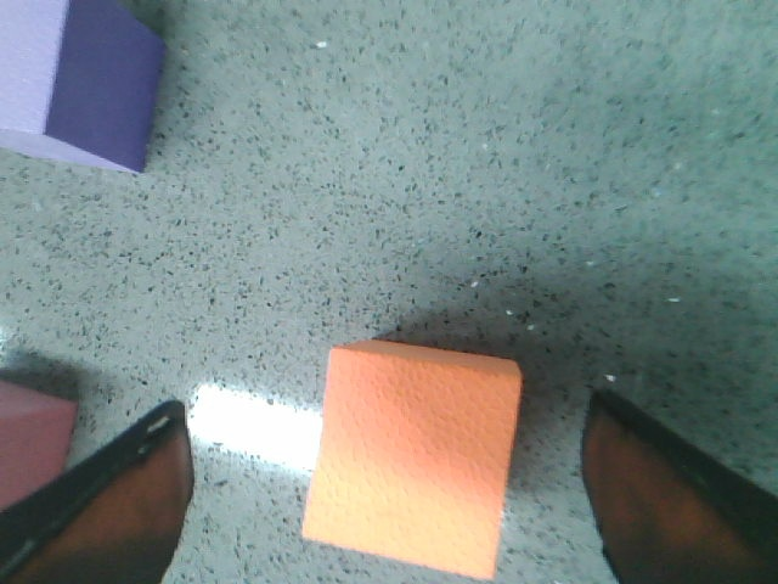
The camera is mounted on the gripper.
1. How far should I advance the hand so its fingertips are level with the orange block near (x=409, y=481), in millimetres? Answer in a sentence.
Looking down the gripper's axis, the fingertips are behind the orange block near (x=409, y=481) by 49 millimetres.
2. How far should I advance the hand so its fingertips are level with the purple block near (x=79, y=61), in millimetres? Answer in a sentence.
Looking down the gripper's axis, the fingertips are behind the purple block near (x=79, y=61) by 134 millimetres.
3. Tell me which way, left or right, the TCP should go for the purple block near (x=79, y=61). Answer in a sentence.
Compared with the jaws, the purple block near (x=79, y=61) is off to the left.
